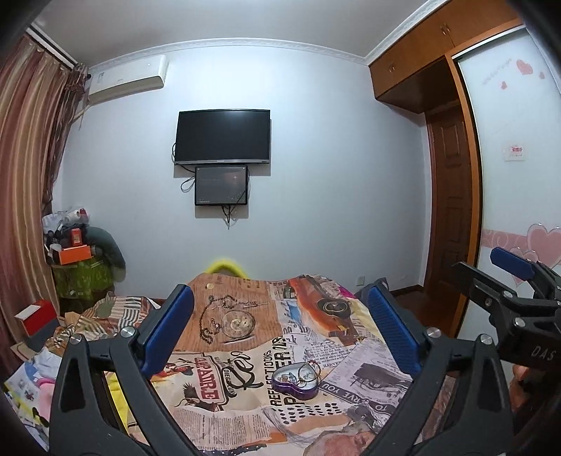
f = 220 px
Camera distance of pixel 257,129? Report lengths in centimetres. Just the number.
150
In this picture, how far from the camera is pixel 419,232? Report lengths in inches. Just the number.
78
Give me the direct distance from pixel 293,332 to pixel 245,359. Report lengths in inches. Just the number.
8
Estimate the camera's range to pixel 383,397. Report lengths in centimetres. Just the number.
29
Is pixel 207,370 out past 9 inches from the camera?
Yes.
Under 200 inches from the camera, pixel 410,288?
Yes.
